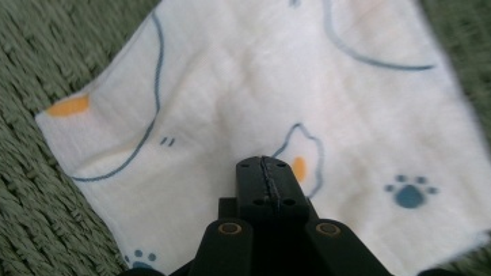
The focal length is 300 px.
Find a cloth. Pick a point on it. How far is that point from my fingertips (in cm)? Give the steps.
Where the fingertips would meet: at (259, 182), depth ≈ 11.4 cm
Cloth: at (311, 83), depth ≈ 11.3 cm
Forward = object depth − fingertip depth = 11.3 − 11.4 = -0.1 cm
Right of the fingertips ≈ 2.0 cm
Down from the fingertips ≈ -3.8 cm
Straight-line distance = √(forward² + right² + down²) = √((-0.1)² + 2.0² + (-3.8)²) = 4.3 cm
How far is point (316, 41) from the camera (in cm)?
10.9
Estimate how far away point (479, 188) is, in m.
0.115
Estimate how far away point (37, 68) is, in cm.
12.6
